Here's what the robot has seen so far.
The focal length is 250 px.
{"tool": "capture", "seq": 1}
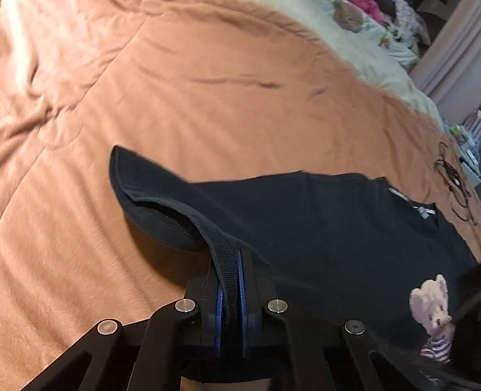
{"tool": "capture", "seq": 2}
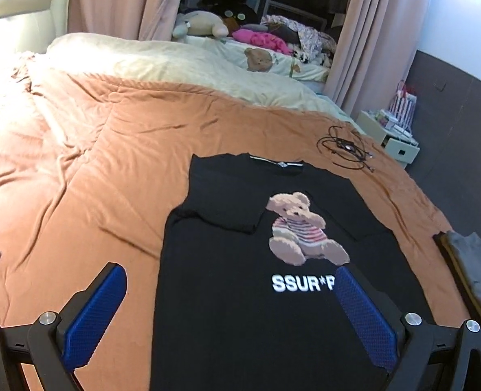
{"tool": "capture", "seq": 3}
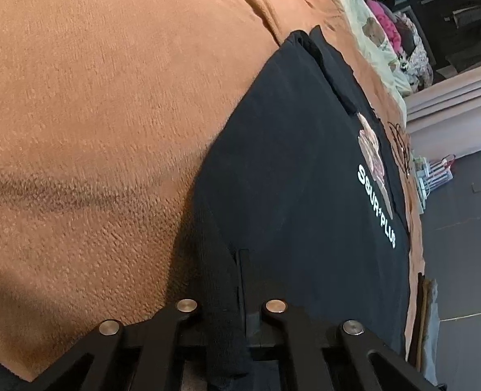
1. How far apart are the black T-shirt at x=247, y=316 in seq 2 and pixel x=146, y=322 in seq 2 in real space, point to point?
146 mm.
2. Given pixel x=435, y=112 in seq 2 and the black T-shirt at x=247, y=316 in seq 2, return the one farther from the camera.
Pixel x=435, y=112 in seq 2.
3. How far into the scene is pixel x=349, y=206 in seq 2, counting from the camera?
632 mm.
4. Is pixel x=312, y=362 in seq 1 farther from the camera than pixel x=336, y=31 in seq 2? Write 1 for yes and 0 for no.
0
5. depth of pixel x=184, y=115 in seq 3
135 mm.
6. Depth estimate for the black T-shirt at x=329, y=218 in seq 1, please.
264 mm.
